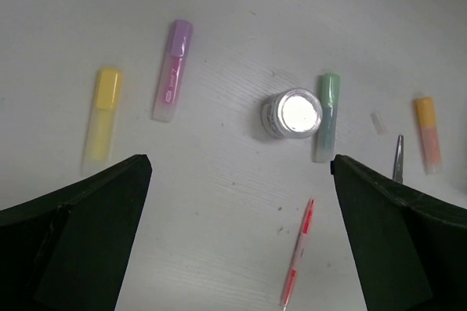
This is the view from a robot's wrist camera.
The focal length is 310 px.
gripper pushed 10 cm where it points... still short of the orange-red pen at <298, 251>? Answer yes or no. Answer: no
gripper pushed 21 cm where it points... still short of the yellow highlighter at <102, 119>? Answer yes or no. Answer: no
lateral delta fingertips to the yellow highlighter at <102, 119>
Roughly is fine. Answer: 6 in left
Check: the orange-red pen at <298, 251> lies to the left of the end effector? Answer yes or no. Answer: no
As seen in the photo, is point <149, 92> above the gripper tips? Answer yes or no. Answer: yes
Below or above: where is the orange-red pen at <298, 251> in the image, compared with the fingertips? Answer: below
